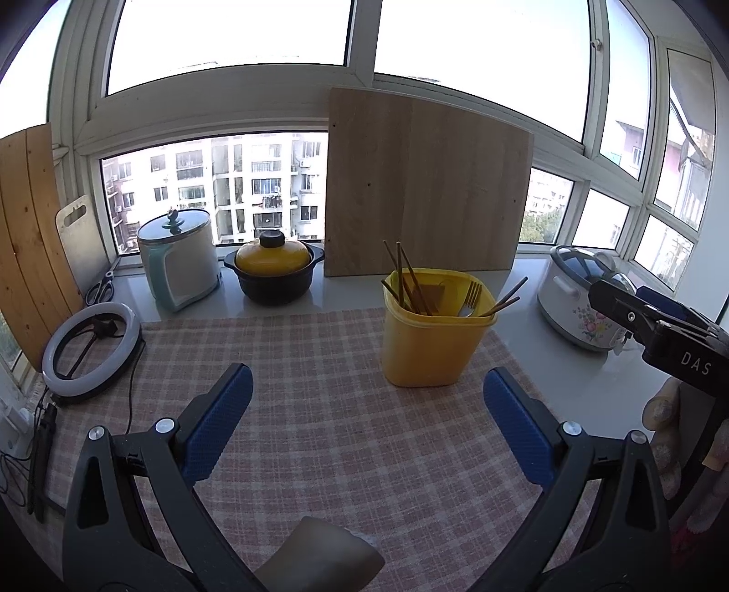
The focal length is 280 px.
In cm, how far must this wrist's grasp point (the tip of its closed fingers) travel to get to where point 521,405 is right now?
7.5

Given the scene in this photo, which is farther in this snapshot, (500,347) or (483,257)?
(483,257)

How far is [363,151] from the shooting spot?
0.525 m

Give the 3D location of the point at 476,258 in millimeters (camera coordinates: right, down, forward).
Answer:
(300, -78, 715)

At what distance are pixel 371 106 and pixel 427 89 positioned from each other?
0.632ft

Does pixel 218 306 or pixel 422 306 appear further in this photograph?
pixel 218 306

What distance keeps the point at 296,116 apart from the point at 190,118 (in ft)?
0.752

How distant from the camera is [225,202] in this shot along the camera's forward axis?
0.610 m

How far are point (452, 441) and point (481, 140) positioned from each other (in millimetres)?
633

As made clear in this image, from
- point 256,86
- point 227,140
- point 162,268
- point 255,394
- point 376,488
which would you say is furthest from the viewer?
point 227,140

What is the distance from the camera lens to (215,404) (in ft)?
0.254

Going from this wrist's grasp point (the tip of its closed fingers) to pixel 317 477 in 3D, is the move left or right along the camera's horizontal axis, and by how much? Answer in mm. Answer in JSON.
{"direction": "left", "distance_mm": 54}

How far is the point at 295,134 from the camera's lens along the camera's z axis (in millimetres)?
566

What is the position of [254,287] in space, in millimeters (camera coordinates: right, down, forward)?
(-200, 0, 481)

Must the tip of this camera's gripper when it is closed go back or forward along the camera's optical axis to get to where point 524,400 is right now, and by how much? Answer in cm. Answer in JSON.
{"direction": "back", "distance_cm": 5.1}

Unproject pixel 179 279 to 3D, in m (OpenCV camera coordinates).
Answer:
(-0.341, -0.014, 0.435)

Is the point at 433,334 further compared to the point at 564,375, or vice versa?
the point at 564,375

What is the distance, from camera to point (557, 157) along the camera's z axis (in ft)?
2.204

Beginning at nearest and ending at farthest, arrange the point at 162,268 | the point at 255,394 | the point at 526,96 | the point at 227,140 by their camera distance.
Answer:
the point at 255,394 < the point at 162,268 < the point at 227,140 < the point at 526,96

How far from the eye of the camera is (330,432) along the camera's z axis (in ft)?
1.037

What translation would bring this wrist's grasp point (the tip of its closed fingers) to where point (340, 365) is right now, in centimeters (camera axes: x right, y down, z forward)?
(-3.8, 8.4, 28.3)

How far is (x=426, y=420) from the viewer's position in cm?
34.2

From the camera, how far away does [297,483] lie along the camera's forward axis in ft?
0.829

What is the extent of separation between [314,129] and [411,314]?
0.480 m

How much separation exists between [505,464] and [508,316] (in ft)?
1.170

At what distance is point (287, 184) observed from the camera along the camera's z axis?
0.631m

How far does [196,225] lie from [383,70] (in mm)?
543
